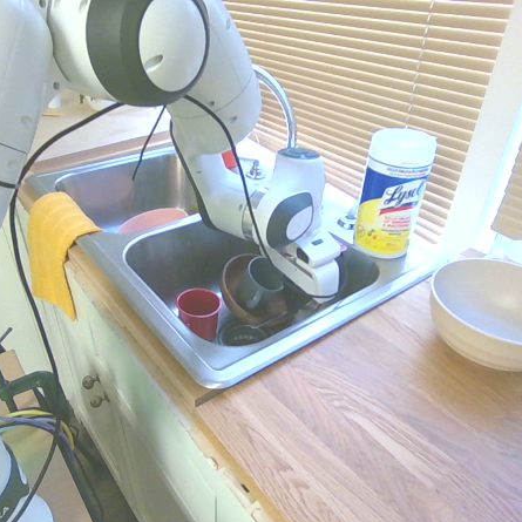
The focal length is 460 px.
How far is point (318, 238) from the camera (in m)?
0.79
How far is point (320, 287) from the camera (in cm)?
79.0
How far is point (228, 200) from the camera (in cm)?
72.0
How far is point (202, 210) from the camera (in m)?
0.75
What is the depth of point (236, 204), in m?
0.71
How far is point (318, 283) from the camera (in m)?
0.79
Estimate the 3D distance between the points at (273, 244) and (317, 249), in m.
0.11
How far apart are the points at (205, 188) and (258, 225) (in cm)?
10.1
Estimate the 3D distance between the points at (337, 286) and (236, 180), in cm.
25.8
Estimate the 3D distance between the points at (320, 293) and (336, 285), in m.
0.03
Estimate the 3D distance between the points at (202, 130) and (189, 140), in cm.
4.3
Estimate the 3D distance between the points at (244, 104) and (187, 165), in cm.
18.4
